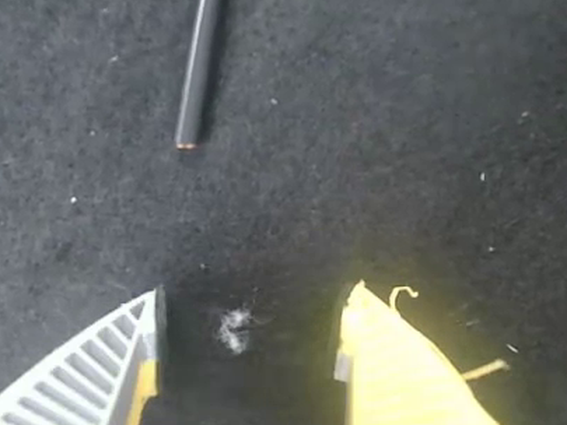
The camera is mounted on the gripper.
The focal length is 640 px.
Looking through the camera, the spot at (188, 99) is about 4.7 in away.
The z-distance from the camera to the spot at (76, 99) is 4.7 in.
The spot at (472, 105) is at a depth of 5.0 in.
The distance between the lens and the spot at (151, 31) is 4.7 in.
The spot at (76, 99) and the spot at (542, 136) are 3.5 in apart.
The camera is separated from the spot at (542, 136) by 5.1 in.
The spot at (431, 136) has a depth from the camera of 5.0 in.
